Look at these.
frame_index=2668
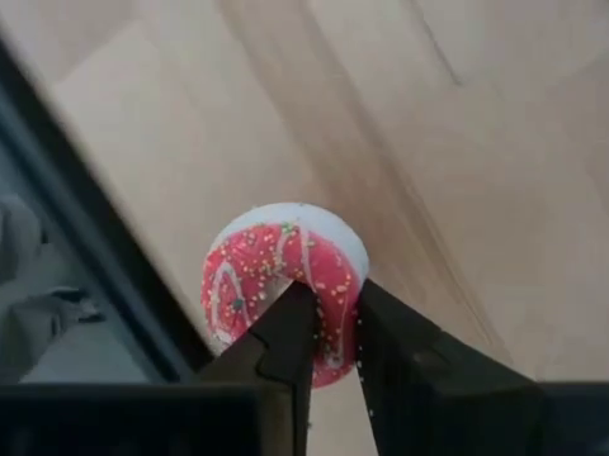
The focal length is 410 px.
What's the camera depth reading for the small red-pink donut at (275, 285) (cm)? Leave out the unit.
9.5
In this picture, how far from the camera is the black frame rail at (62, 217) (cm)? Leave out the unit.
13.9
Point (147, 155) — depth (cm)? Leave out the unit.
13.5
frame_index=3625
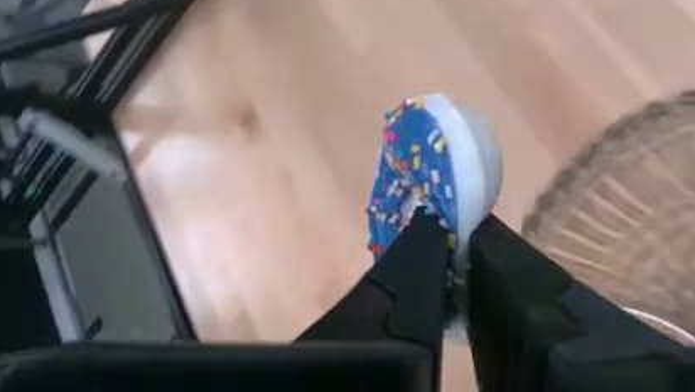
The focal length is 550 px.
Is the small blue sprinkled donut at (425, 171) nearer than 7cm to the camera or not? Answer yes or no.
no
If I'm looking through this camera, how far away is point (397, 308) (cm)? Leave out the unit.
6.8
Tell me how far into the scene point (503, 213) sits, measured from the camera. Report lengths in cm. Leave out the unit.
44.9
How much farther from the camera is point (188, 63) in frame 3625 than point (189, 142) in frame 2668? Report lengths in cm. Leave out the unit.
59.5
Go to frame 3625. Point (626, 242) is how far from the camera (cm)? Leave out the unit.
38.5
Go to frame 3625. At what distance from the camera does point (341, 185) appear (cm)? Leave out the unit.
55.9
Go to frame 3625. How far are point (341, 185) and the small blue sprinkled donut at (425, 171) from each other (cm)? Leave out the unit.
44.8
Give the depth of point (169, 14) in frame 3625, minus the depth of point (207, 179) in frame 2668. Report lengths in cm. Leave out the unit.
60.2
